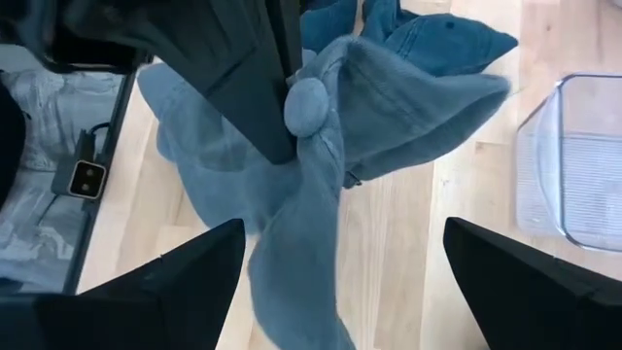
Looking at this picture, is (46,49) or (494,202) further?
(494,202)

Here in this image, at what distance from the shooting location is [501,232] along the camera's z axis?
0.351m

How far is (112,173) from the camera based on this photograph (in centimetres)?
41.4

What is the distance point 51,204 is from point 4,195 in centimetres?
8.4

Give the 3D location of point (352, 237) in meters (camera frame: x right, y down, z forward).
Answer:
(0.047, 0.071, 0.367)

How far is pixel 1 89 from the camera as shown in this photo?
1.963 ft

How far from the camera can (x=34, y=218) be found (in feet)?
1.907

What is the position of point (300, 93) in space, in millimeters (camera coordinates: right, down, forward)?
(-4, -26, 98)

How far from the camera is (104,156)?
41.2 cm

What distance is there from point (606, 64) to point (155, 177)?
57.4 cm

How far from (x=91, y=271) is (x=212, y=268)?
40.8cm

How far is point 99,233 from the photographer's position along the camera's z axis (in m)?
0.398

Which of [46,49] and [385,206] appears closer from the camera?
[46,49]

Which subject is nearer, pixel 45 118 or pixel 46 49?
pixel 46 49

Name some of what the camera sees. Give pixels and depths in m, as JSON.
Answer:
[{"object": "hanging hat", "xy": [321, 166], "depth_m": 0.095}]

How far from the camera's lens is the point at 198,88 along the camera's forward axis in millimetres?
104

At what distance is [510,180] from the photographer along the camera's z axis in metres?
0.361

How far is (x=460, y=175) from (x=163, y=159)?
1.217ft
